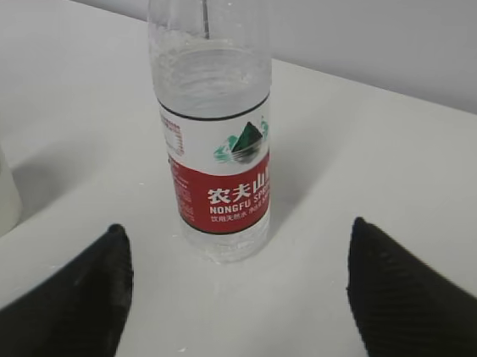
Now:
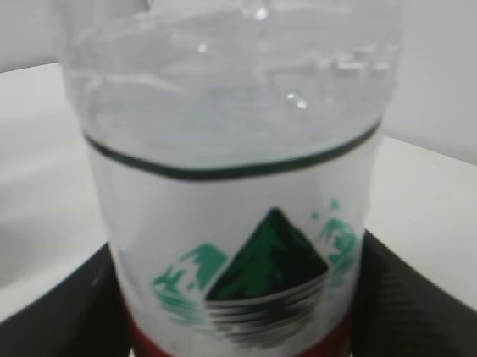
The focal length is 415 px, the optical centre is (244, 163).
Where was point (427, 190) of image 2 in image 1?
[301, 97]
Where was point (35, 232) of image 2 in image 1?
[56, 160]
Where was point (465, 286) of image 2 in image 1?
[320, 147]
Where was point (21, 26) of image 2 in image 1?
out of view
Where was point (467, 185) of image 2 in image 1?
[323, 90]
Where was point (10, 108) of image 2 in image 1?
out of view
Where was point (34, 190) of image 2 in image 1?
[33, 133]
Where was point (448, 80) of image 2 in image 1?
[310, 19]
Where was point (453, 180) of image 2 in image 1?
[316, 88]
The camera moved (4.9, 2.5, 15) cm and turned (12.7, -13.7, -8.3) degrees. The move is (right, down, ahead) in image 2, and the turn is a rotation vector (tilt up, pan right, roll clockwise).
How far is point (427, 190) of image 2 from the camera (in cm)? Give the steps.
In image 1: (301, 97)
Lens distortion: small
Corrected for the turn = (301, 97) rotated by (-12.7, 13.7, 8.3) degrees = (410, 205)
Parallax in x = 410 − 427 = -17 px
Pixels from centre = 410 − 244 = 166 px
Depth = (focal length × move right − pixels from centre × move ahead) / parallax = (415 × 4.9 − 166 × 15) / (-17) = (2033.5 − 2490) / (-17) = -456.5 / (-17) = 26.9 cm
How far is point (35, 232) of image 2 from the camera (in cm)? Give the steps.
In image 1: (56, 160)
Lens distortion: small
Corrected for the turn = (56, 160) rotated by (-12.7, 13.7, 8.3) degrees = (160, 231)
Parallax in x = 160 − 35 = 125 px
Pixels from centre = 160 − 244 = -84 px
Depth = (focal length × move right − pixels from centre × move ahead) / parallax = (415 × 4.9 − (-84) × 15) / 125 = (2033.5 − (-1260)) / 125 = 3293.5 / 125 = 26.3 cm
